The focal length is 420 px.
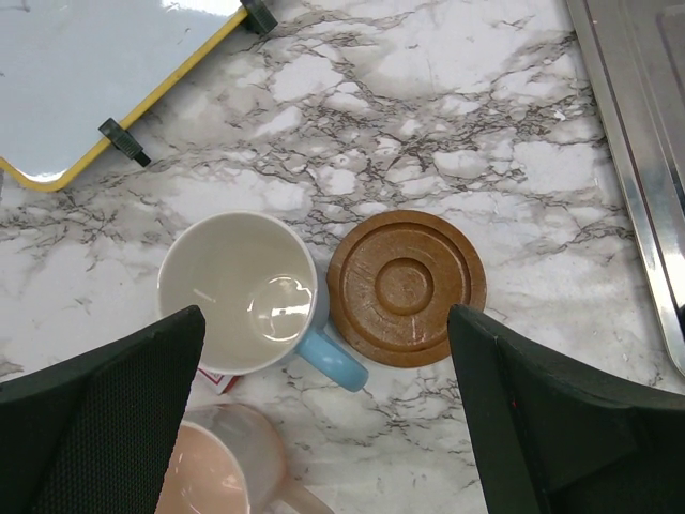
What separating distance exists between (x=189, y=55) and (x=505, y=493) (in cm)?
35.1

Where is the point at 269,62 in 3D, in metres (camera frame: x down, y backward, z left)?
(-0.168, -0.350, 0.065)

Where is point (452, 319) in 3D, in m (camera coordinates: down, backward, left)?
(0.020, -0.146, -0.037)

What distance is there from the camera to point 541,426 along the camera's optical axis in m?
0.081

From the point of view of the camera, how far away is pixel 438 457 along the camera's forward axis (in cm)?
27.3

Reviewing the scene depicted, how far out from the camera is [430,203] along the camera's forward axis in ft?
1.015

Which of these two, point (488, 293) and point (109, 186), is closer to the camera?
point (488, 293)

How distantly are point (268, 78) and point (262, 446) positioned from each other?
11.02 inches

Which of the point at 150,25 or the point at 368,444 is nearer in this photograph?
the point at 368,444

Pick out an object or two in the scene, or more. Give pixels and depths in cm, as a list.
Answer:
- brown saucer [406, 287]: 29.3 cm
- pink cup [209, 477]: 28.5 cm
- blue cup [239, 289]: 28.7 cm

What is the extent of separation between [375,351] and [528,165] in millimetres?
176

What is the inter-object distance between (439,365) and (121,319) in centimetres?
23.8

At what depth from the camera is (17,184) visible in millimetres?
352

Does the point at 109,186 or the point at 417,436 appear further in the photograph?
the point at 109,186

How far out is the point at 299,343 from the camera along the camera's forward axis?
0.201 metres

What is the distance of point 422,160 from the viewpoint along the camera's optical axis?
317mm

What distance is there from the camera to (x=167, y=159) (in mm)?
341

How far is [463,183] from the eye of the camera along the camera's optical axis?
31.0 centimetres
